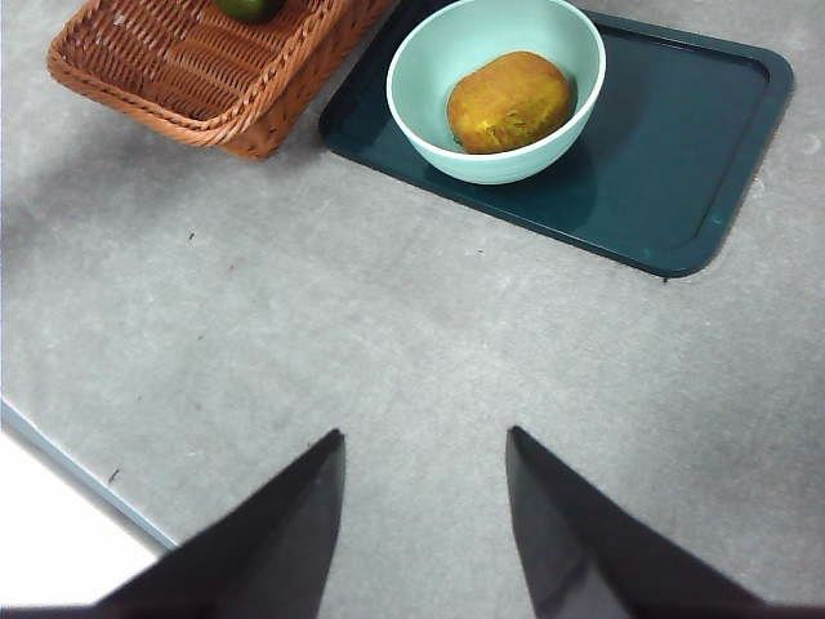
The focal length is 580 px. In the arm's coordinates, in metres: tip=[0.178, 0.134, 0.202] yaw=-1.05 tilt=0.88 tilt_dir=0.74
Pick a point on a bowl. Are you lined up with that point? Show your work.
Bowl: pixel (419, 88)
Going straight down, the gripper lands at: (518, 538)
Gap right in the picture ≈ -0.036 m
Gap up in the picture ≈ 0.251 m
Picture right, in the arm's axes = (cos(yaw), sin(yaw)) = (cos(-1.05), sin(-1.05)) = (0.498, -0.867)
Picture up, in the arm's axes = (-sin(yaw), cos(yaw)) = (0.867, 0.498)
Move = gap right × picture right + gap up × picture up = -0.036 × (0.498, -0.867) + 0.251 × (0.867, 0.498) = (0.200, 0.156) m
New position = tip + move = (0.178, 0.134) + (0.200, 0.156) = (0.378, 0.290) m
Distance to move = √(0.200² + 0.156²) = 0.254 m
Lined up (within 0.02 m)? 0.254 ≥ 0.02, so no
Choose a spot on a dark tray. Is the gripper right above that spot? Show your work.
Dark tray: pixel (683, 155)
Going straight down, the gripper lands at: (518, 538)
Gap right in the picture ≈ 0.111 m
Gap up in the picture ≈ 0.206 m
Picture right, in the arm's axes = (cos(yaw), sin(yaw)) = (cos(-1.05), sin(-1.05)) = (0.498, -0.867)
Picture up, in the arm's axes = (-sin(yaw), cos(yaw)) = (0.867, 0.498)
Move = gap right × picture right + gap up × picture up = 0.111 × (0.498, -0.867) + 0.206 × (0.867, 0.498) = (0.234, 0.006) m
New position = tip + move = (0.178, 0.134) + (0.234, 0.006) = (0.412, 0.140) m
Distance to move = √(0.234² + 0.006²) = 0.234 m
Lined up (within 0.02 m)? 0.234 ≥ 0.02, so no
